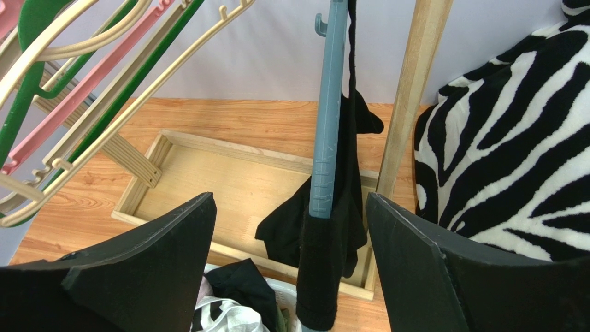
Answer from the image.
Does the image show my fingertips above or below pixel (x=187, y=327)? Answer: The fingertips appear above pixel (x=187, y=327) in the image.
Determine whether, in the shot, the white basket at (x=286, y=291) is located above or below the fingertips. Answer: The white basket at (x=286, y=291) appears below the fingertips in the shot.
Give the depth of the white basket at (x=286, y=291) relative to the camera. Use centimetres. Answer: 47.2 cm, roughly.
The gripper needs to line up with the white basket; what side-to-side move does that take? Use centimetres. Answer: 0.8 cm left to line up with the white basket.
